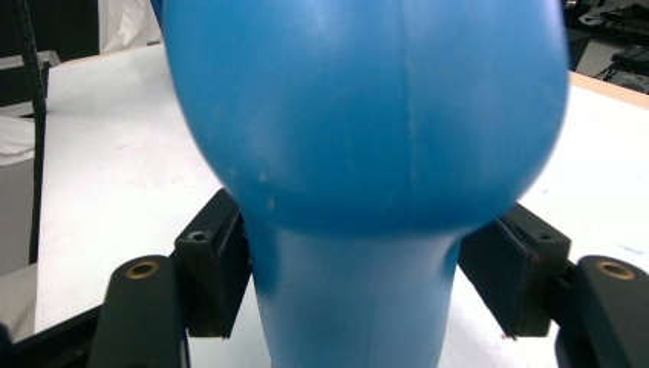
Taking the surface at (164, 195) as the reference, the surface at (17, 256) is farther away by 30.8 in.
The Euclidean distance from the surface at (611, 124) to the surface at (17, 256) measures 56.9 in.
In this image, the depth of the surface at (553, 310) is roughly 2.7 in.
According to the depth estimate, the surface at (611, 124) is 11.9 in from the camera.
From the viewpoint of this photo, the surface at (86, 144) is 12.0 in away.
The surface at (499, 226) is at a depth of 3.0 in.
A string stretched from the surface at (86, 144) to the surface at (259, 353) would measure 10.4 in.
